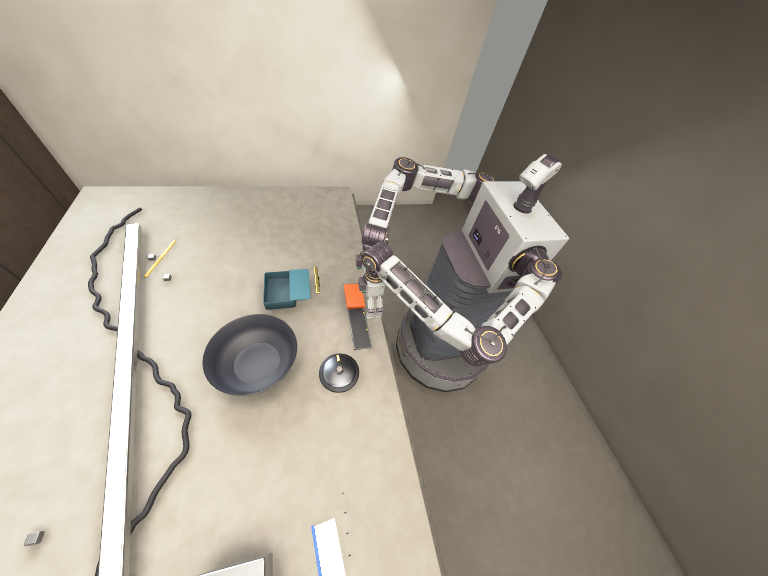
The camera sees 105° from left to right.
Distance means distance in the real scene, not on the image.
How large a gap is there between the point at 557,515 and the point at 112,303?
2296mm

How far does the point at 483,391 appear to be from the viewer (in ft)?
6.268

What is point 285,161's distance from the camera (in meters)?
2.429

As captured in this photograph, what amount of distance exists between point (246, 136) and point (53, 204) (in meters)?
1.389

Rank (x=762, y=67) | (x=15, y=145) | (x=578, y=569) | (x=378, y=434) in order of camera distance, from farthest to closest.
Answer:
(x=15, y=145) > (x=578, y=569) > (x=762, y=67) > (x=378, y=434)

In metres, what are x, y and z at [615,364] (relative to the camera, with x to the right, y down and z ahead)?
(1.363, 0.450, 1.721)

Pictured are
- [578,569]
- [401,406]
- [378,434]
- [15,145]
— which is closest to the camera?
[378,434]

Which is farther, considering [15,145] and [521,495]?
[15,145]

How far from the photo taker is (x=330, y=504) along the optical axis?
82.3 centimetres

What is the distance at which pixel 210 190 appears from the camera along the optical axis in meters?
1.571

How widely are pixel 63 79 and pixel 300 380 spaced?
2.390m

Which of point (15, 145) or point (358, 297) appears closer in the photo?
point (358, 297)

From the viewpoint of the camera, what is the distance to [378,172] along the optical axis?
268.6 centimetres

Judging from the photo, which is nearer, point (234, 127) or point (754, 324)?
point (754, 324)

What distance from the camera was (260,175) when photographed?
247.9 centimetres

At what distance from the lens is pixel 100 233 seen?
129.4 centimetres

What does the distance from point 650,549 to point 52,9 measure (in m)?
4.204

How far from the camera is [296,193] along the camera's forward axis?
5.436 feet

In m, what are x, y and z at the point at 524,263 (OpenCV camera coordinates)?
(0.488, -0.085, 1.016)

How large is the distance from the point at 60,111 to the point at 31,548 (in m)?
2.446

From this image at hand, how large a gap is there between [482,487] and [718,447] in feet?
3.478

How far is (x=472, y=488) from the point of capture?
156.8cm

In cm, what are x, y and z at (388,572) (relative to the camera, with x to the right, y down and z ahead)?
(1.2, 73.4, 75.5)
